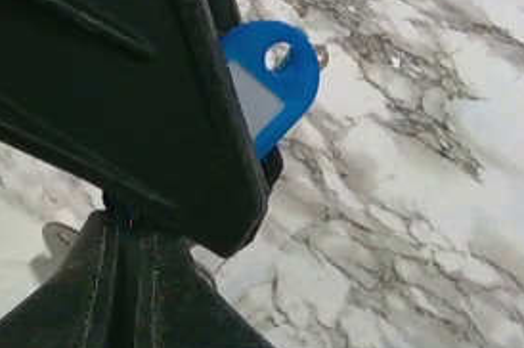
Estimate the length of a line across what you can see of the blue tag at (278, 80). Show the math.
Actual size ≈ 2.2 cm
Edges: (258, 21), (293, 124)
Size in the image = √((293 - 258)² + (124 - 21)²) = 109 px
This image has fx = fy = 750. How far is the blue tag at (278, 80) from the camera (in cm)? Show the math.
Distance from the camera = focal length × actual size / size in the image = 750 × 2.2 / 109 = 15.1 cm
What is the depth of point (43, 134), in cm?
12.7
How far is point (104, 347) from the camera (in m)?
0.081
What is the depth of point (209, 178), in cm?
12.7
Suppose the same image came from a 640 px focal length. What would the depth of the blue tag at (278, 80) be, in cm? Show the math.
Distance from the camera = focal length × actual size / size in the image = 640 × 2.2 / 109 = 12.9 cm
